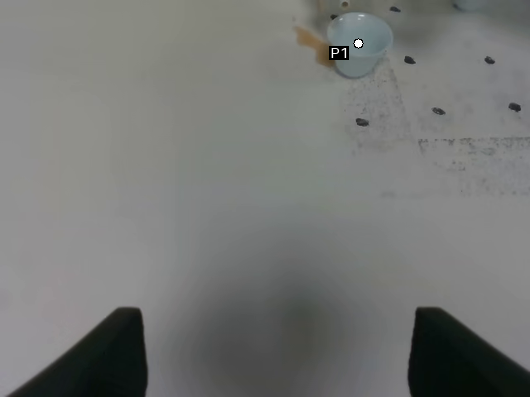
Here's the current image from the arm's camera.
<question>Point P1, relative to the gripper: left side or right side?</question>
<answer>right</answer>
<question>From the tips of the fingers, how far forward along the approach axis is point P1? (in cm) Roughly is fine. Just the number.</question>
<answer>39</answer>
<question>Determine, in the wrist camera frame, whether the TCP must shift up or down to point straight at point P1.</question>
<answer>up</answer>
